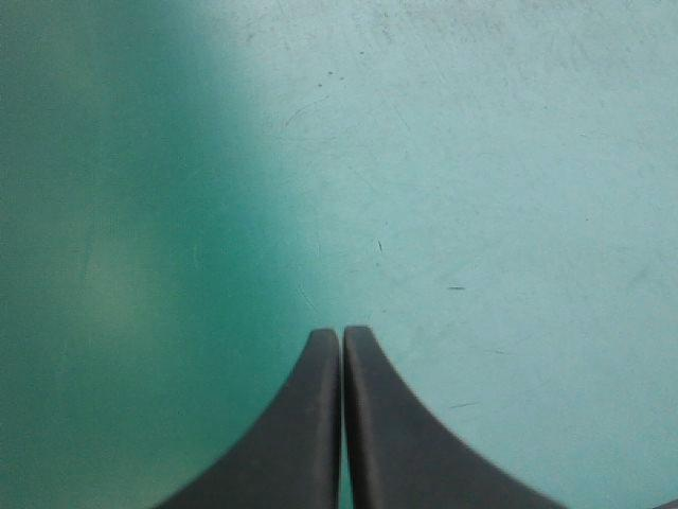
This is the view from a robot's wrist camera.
sensor-to-point (227, 310) distance: 27.1 centimetres.
line length point (102, 305) to point (53, 205): 7.7 centimetres.
distance camera to point (593, 206): 27.8 centimetres.
depth to point (337, 33): 35.6 centimetres.
depth to point (126, 392): 25.6 centimetres.
d(point (337, 33), point (126, 392)): 25.6 centimetres.
point (70, 301) depth (from camera): 28.1 centimetres.
